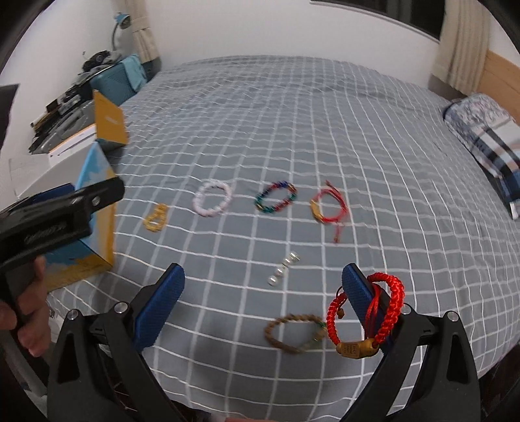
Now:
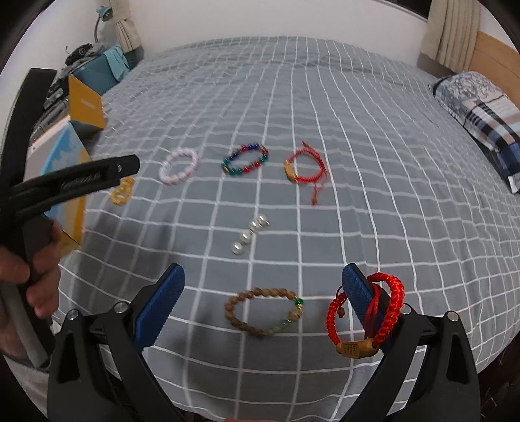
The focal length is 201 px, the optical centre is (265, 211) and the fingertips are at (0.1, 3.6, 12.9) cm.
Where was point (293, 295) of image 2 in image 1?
[319, 320]
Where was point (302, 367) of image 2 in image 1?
[324, 376]
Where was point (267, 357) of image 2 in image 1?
[298, 368]
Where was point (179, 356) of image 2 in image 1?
[223, 370]
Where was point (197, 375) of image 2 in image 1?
[239, 385]
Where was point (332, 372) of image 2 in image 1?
[346, 379]
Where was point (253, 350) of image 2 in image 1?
[287, 363]
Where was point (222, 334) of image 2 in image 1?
[261, 352]
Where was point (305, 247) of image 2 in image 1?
[328, 280]
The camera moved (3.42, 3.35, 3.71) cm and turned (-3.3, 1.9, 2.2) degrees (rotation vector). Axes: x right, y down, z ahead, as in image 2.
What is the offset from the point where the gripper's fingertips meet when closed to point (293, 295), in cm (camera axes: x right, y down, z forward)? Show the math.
Match in image 1: (319, 320)
Lens distortion: too large to triangulate
Depth by eye ≈ 17.3 cm
Right of the camera ≈ 2.5 cm
Down from the camera ≈ 7.8 cm
From the fingertips = (right, down, depth) - fingertips = (2.5, 7.8, 17.3) - (0.1, 3.6, 12.9) = (2.4, 4.2, 4.4) cm
Between the fingers? no
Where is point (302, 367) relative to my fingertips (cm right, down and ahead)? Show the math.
Match in image 1: (324, 376)
Lens distortion: too large to triangulate
Depth by eye ≈ 13.2 cm
Right of the camera ≈ 3.2 cm
Down from the camera ≈ 13.6 cm
From the fingertips = (right, down, depth) - fingertips = (3.2, 13.6, 13.2) - (0.1, 3.6, 12.9) = (3.1, 10.0, 0.3) cm
Between the fingers? no
